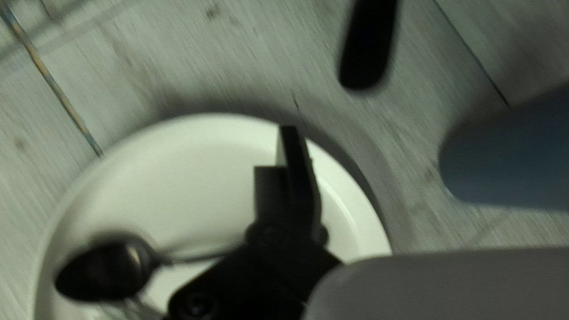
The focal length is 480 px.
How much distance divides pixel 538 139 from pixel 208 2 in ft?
0.808

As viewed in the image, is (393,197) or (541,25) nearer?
(393,197)

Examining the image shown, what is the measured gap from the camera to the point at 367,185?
0.389 metres

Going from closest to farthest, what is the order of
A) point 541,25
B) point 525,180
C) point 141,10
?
point 525,180 < point 141,10 < point 541,25

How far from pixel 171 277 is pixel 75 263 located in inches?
2.60

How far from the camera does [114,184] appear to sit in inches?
12.99

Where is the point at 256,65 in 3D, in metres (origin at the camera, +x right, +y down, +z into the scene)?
(-0.022, -0.074, 0.375)

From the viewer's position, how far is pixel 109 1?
1.142ft

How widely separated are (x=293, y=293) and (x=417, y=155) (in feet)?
1.073

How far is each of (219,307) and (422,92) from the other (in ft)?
1.152

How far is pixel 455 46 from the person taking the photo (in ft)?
1.398

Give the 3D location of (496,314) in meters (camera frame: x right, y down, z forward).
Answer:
(0.032, 0.023, 0.076)

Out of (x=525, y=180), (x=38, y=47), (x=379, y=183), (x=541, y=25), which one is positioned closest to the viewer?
(x=525, y=180)

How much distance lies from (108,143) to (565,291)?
1.021 feet

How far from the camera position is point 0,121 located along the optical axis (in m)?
0.320

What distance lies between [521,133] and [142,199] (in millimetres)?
252

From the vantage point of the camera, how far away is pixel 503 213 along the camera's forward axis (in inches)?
16.51

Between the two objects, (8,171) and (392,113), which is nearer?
(8,171)

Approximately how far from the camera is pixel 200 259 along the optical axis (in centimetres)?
34.4

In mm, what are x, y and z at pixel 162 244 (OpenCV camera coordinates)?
(-87, 60, 337)

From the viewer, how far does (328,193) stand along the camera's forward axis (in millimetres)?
372

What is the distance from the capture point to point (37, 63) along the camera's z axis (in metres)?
0.331

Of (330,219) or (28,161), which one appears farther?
(330,219)
